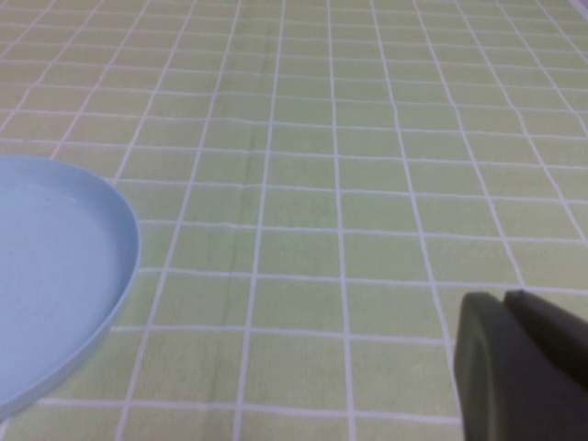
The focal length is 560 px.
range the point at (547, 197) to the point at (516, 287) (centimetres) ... 9.5
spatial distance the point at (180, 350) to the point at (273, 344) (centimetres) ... 4.5
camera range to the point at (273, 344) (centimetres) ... 27.5
